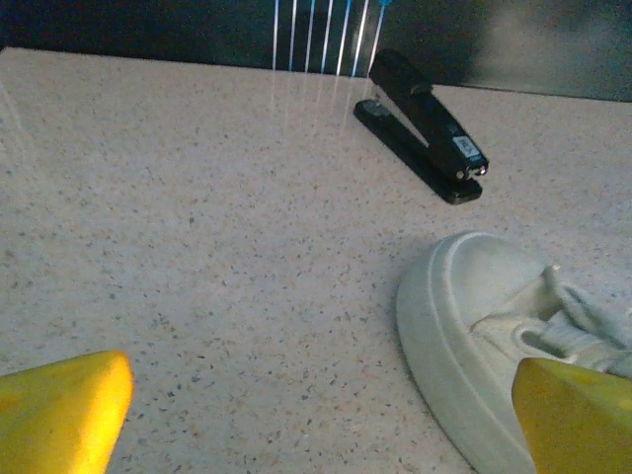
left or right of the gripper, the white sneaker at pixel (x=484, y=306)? right
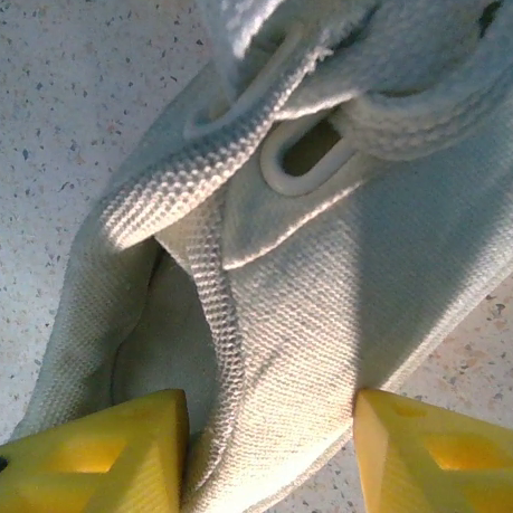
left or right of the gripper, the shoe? right
